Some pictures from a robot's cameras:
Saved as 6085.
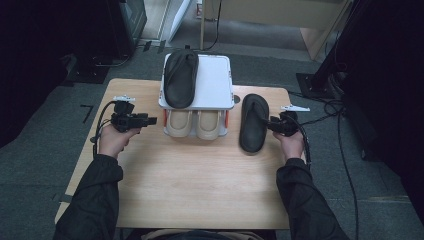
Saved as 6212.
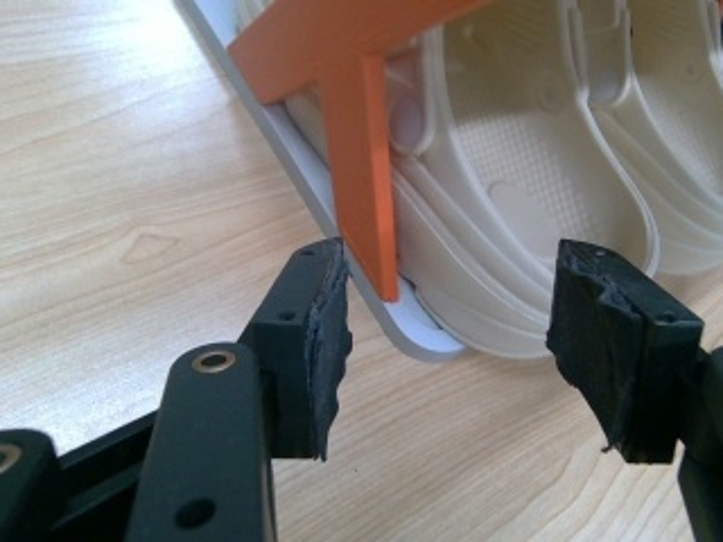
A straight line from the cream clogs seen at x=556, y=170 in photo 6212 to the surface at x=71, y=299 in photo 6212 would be 190 mm long.
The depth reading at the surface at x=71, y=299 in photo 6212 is 178 mm.
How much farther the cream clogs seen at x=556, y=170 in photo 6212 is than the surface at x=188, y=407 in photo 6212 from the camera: 134 mm.
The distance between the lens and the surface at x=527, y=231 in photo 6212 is 188 mm.
